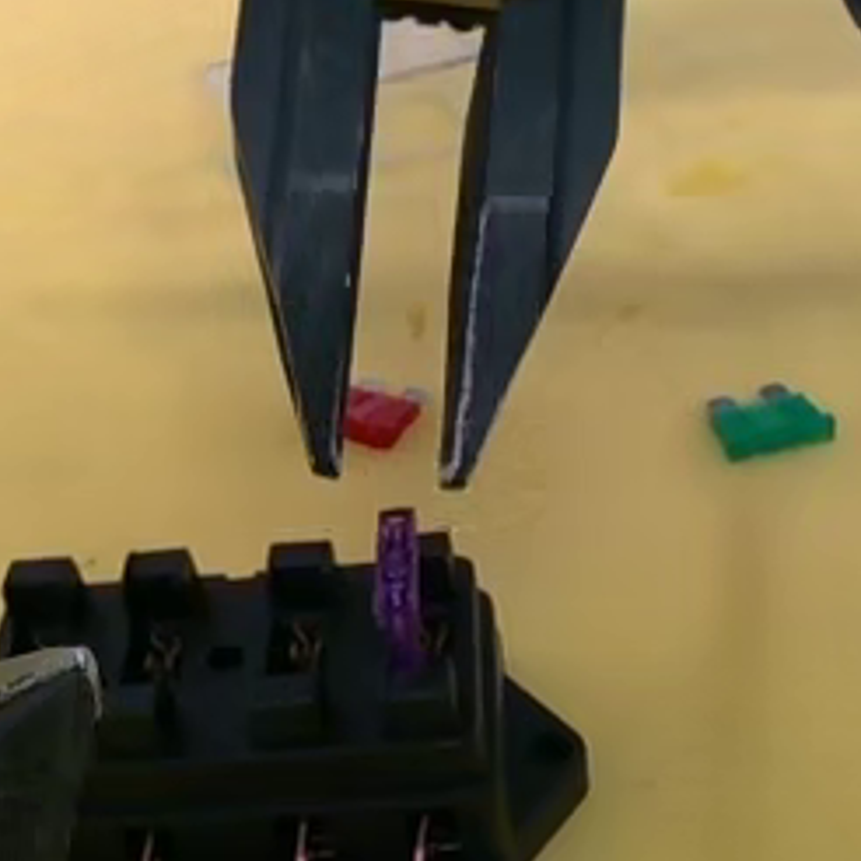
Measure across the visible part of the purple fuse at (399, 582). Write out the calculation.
Real span ≈ 1.8 cm
Opposite edges: (399, 509), (399, 663)
Span in the image = 663 − 509 = 154 px
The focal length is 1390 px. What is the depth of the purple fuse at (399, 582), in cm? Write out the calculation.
Depth = focal length × real span ÷ span in the image = 1390 × 1.8 ÷ 154 = 16.2 cm
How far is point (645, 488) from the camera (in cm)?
22.0
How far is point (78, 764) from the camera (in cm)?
10.1
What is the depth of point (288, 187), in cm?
15.7
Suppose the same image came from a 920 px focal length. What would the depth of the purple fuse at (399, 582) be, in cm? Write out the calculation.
Depth = focal length × real span ÷ span in the image = 920 × 1.8 ÷ 154 = 10.8 cm
